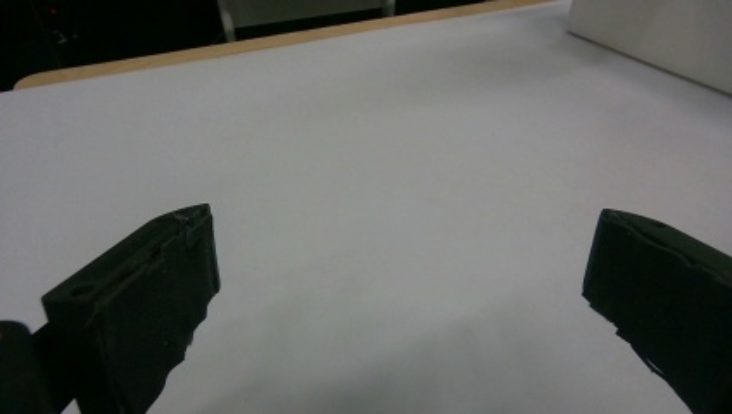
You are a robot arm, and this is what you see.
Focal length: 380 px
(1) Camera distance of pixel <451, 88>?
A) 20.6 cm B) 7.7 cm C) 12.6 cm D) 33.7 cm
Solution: D
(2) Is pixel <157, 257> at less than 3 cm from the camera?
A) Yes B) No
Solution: B
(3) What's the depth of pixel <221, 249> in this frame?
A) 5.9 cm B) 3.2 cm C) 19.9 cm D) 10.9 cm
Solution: C
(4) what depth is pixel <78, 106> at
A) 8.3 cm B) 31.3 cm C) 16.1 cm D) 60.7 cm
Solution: B
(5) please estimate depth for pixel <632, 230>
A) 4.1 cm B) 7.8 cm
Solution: B
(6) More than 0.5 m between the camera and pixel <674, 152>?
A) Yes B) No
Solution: B
